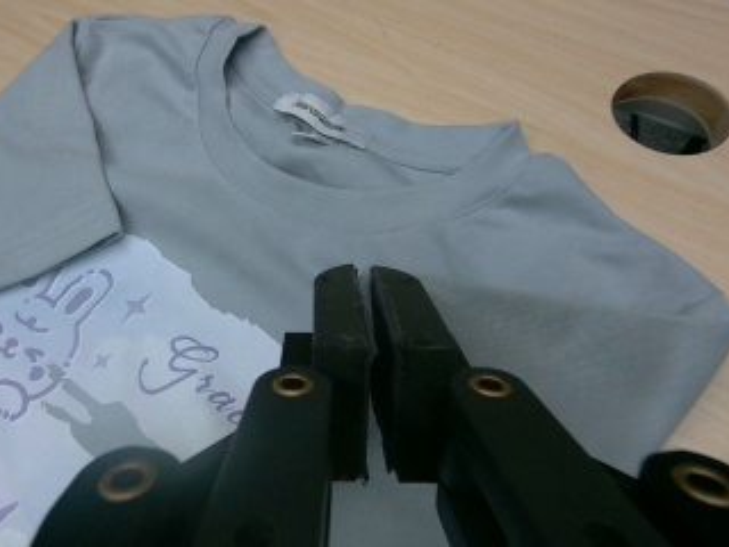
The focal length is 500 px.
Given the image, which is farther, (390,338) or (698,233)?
(698,233)

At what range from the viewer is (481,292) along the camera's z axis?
0.17 meters

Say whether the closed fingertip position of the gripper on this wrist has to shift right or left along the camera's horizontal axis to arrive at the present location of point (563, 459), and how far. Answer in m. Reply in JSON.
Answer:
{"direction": "right", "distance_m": 0.025}

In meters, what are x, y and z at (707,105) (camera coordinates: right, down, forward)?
(0.160, -0.079, 0.247)

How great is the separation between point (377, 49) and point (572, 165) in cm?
11.8

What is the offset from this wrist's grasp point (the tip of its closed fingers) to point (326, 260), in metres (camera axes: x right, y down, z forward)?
(-0.014, -0.012, 0.092)

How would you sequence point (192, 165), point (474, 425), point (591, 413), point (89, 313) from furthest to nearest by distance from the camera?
point (192, 165) > point (89, 313) > point (591, 413) > point (474, 425)

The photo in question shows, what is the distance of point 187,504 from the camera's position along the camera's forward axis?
0.193 ft

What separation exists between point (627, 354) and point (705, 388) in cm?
3.4

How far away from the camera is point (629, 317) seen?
17.7 cm

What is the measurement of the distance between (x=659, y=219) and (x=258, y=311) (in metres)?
0.17

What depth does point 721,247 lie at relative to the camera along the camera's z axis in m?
0.21

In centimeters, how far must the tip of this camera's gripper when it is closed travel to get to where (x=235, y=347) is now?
9.6

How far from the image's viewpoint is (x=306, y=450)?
6.0 cm

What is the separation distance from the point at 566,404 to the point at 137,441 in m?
0.15

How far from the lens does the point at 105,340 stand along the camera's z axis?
0.19 m

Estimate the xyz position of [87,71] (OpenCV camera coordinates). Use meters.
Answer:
(-0.159, -0.116, 0.269)

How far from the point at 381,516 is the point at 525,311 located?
8.2cm

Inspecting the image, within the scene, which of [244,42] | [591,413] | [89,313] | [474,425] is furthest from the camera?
[244,42]

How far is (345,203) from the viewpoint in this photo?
0.699 feet

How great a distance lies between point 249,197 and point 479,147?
106 mm

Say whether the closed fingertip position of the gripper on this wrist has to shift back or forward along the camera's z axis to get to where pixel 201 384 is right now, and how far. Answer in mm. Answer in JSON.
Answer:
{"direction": "forward", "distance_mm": 71}

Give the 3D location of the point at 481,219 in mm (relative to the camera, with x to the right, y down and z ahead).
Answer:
(48, -22, 212)

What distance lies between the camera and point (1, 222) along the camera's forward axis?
0.720 feet

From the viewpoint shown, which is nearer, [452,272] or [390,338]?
[390,338]

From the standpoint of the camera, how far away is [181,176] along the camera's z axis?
232 mm

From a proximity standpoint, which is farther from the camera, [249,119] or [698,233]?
[249,119]
